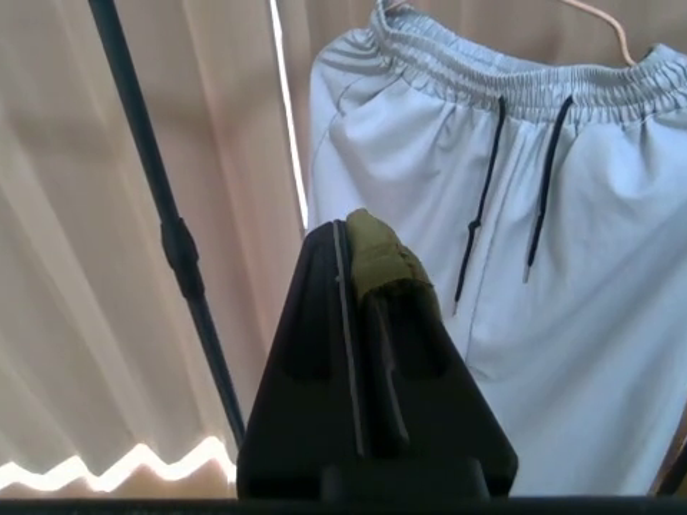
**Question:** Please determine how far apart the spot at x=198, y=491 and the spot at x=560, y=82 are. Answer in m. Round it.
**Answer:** Somewhere around 1.23 m.

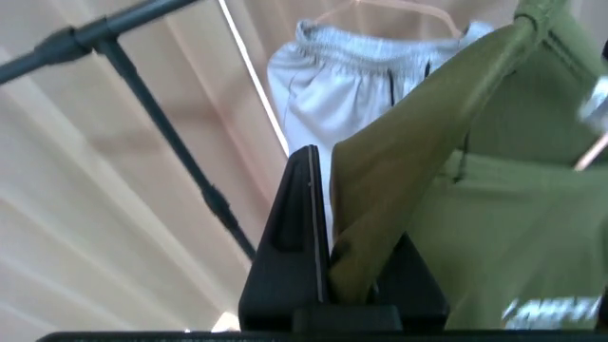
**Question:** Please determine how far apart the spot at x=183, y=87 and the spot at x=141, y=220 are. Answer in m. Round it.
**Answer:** Somewhere around 0.43 m.

